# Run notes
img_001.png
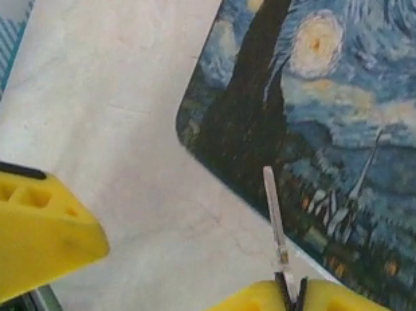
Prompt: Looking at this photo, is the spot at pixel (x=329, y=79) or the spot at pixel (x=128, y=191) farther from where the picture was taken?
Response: the spot at pixel (x=128, y=191)

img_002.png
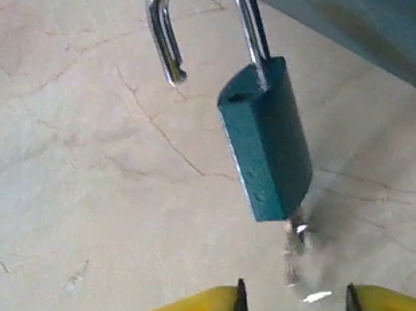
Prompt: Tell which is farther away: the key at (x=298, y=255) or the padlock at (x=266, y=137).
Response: the key

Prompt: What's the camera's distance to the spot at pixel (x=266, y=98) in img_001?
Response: about 18.7 centimeters

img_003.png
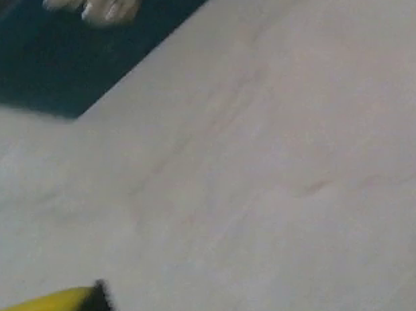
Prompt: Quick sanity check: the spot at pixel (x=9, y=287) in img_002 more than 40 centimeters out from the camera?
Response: no

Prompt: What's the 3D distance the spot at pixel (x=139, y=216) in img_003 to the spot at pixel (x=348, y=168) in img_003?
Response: about 10.6 centimeters

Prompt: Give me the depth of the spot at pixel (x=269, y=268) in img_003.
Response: about 21.3 centimeters

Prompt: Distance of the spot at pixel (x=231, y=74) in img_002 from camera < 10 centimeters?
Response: no

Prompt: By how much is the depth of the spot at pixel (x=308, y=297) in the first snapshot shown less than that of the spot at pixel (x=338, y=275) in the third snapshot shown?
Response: 11.2 centimeters

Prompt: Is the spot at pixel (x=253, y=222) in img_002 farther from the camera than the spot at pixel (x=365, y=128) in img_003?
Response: no

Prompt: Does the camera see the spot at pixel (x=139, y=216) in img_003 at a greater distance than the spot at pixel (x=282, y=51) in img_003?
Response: yes

